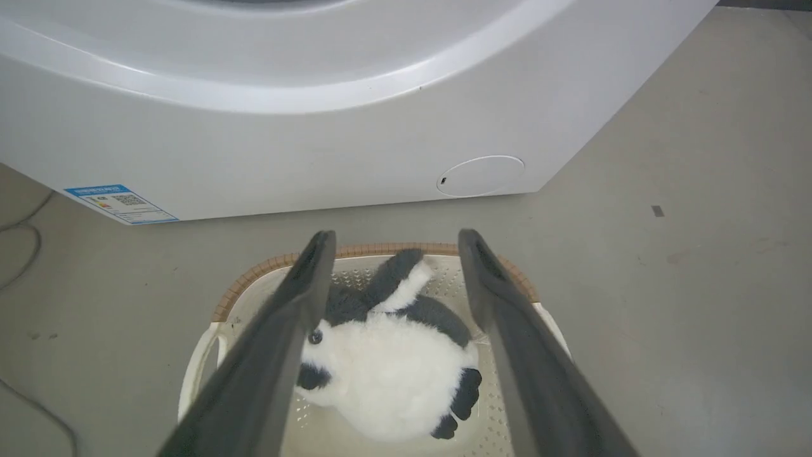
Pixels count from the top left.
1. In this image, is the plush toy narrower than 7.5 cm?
No
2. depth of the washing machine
24.7 cm
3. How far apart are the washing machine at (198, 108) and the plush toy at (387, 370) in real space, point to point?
27.6 cm
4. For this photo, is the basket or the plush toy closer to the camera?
The plush toy
